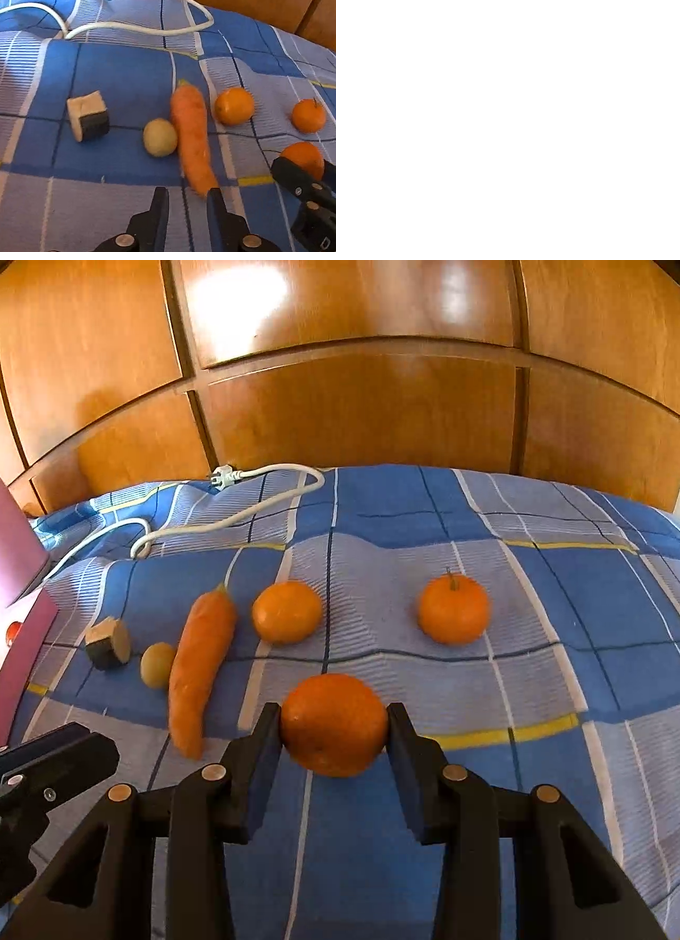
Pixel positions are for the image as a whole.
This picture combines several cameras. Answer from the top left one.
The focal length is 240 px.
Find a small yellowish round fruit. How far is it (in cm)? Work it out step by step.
Pixel: (160, 137)
Edge pixels: (160, 118), (160, 157)
Size in the image = 157 - 118 = 39 px
True size ≈ 2.8 cm
Depth = focal length · true size / size in the image = 240 · 2.8 / 39 = 17.2 cm
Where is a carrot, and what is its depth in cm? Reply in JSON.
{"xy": [192, 137], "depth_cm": 17.6}
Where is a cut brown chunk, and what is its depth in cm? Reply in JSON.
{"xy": [89, 115], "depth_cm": 15.4}
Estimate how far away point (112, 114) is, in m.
0.190
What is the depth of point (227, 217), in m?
0.096
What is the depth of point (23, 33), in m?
0.195
